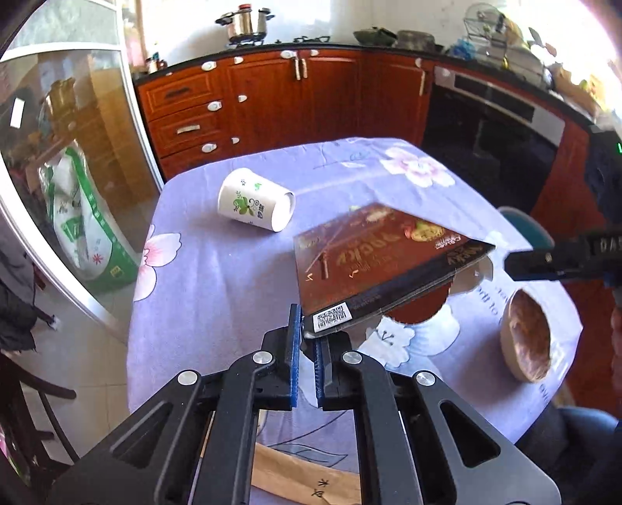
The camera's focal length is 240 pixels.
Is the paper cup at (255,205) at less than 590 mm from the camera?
yes
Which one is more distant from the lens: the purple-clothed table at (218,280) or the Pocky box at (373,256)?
purple-clothed table
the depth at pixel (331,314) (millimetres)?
107
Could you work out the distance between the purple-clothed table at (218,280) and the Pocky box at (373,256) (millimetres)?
182
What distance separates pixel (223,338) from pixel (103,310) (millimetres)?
449
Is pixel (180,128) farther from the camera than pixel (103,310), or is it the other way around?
pixel (180,128)
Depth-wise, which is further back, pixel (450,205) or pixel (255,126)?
pixel (255,126)
